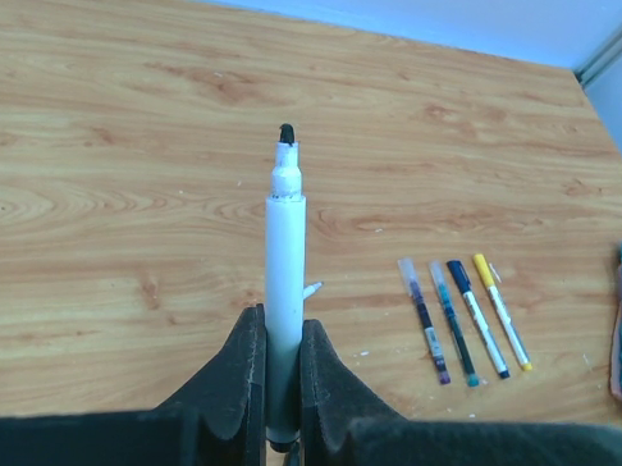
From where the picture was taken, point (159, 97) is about 55.9 cm away.
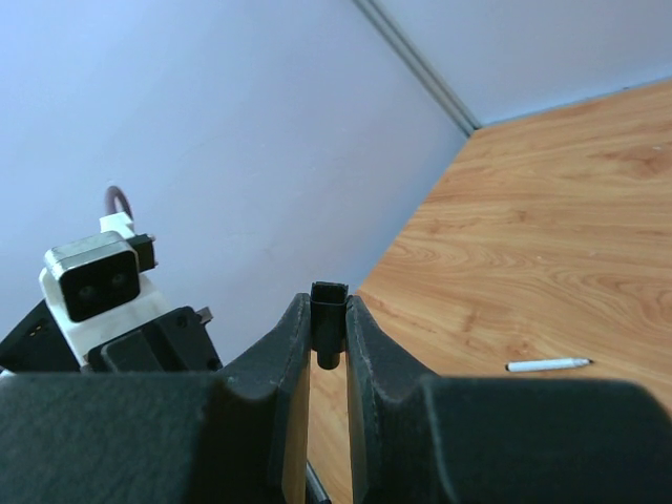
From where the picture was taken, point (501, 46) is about 70.9 cm away.
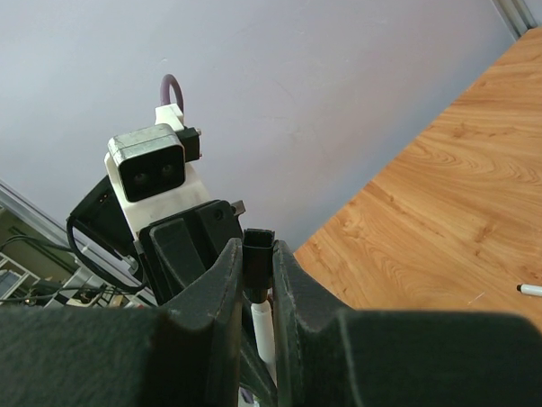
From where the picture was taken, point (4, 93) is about 64.3 cm away.
